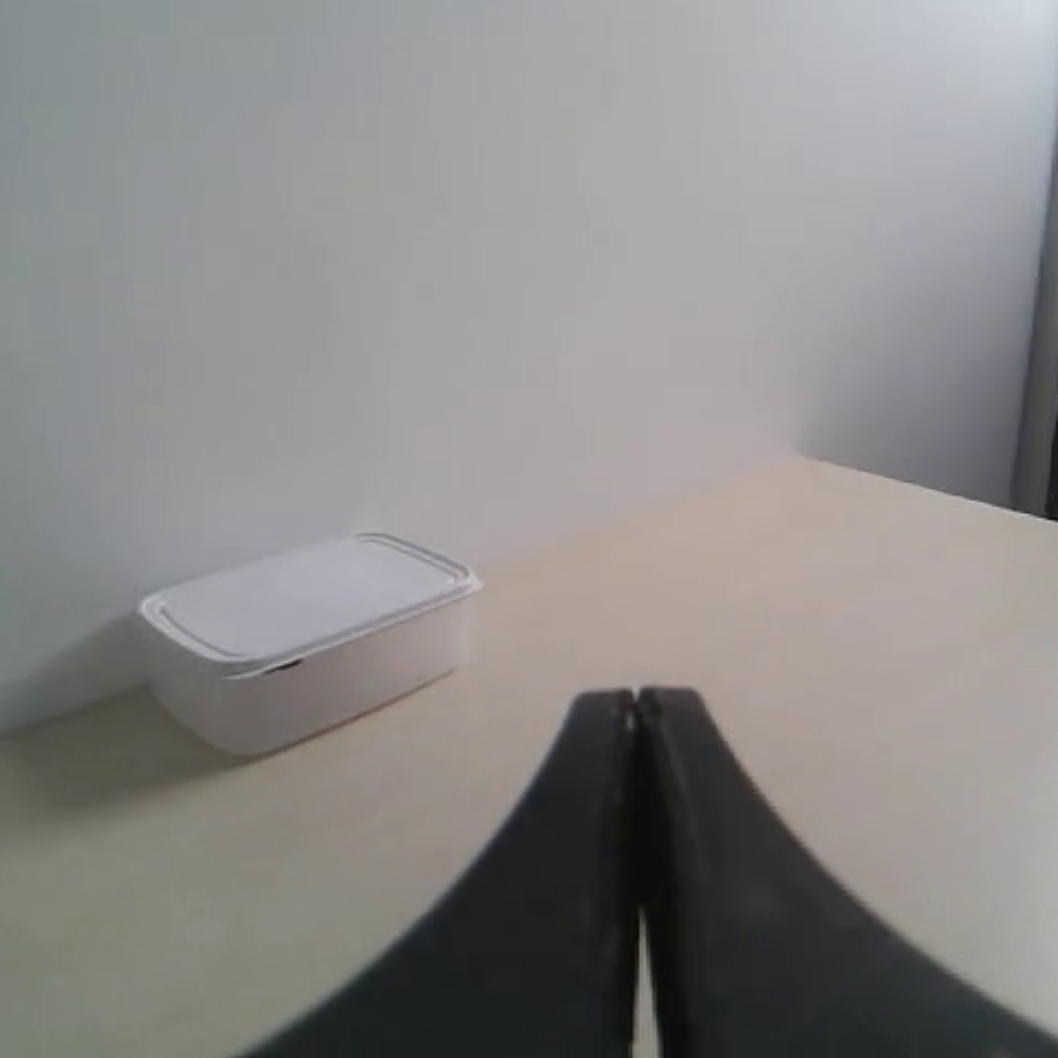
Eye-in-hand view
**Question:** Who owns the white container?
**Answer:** Can't tell from the photo.

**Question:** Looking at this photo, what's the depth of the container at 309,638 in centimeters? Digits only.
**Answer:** 62.3

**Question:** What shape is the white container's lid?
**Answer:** A rectangle with rounded corners.

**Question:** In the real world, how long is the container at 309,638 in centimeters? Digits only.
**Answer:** 19.6

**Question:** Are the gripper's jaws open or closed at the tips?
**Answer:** The gripper's jaws are closed at the tips.

